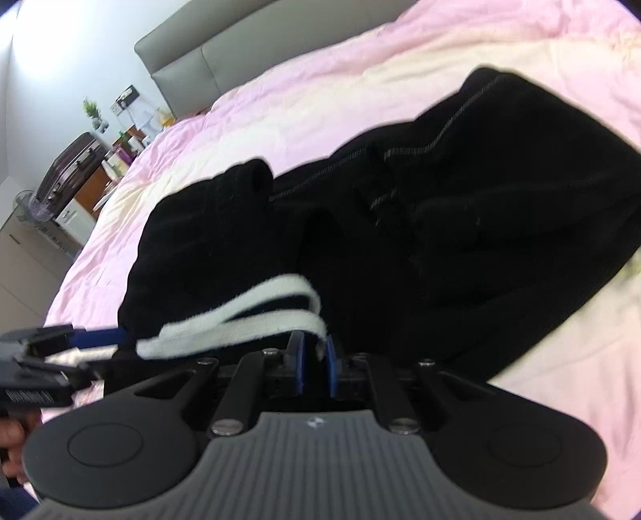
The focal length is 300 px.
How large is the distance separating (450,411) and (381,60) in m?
0.59

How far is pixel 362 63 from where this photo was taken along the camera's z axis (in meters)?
0.47

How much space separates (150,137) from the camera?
1399 mm

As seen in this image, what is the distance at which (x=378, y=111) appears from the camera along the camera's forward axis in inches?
14.04

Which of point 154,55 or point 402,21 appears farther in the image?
point 154,55

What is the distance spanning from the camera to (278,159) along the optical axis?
0.40m

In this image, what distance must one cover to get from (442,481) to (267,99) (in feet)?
2.29

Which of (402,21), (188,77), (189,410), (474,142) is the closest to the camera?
(189,410)

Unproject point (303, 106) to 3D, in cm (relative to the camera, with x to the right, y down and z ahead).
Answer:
(-2.8, -29.3, 47.9)

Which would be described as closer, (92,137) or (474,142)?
(474,142)

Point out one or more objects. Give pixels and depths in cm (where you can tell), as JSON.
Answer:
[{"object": "drawstring", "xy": [240, 320]}, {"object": "suitcase", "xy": [67, 171]}, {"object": "cluttered bedside table", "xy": [128, 135], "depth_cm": 145.7}]

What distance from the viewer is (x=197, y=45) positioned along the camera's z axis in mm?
935

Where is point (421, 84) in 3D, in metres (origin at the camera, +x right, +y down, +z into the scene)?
(0.148, -0.269, 0.356)

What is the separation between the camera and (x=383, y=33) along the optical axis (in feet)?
2.02

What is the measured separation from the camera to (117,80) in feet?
3.88

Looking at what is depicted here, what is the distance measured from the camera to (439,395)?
6.9cm

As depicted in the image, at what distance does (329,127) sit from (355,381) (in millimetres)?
379

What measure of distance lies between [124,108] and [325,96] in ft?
5.35
